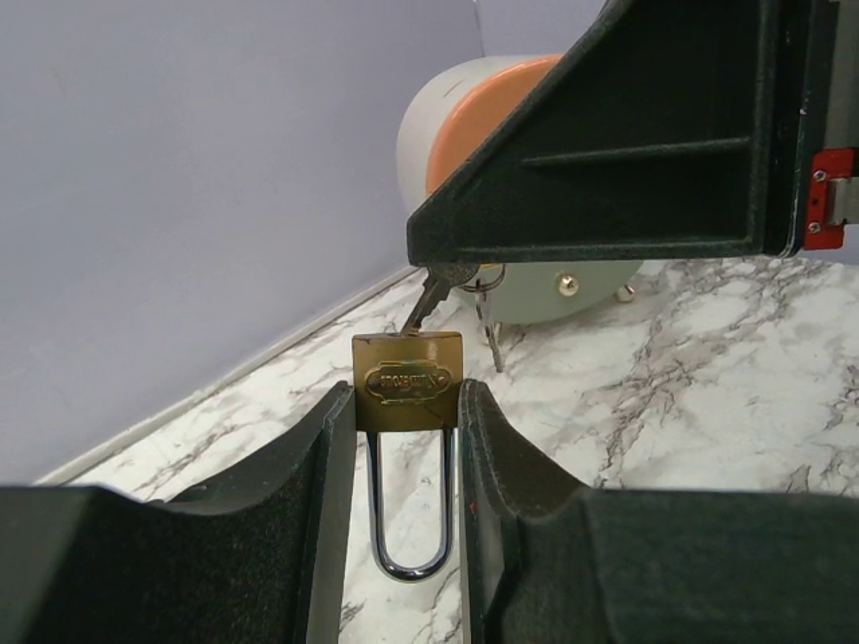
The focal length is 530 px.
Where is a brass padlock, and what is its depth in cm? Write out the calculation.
Pixel: (407, 374)
Edges: (355, 384), (462, 379)
Span in the image = √((462 - 355)² + (384 - 379)²) = 107 px
Physical span ≈ 2.8 cm
Depth = focal length × physical span / span in the image = 530 × 2.8 / 107 = 13.9 cm
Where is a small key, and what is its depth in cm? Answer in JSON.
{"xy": [448, 275], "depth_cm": 14.4}
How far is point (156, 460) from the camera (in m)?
0.499
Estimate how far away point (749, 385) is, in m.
0.421
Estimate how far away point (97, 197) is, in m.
0.490
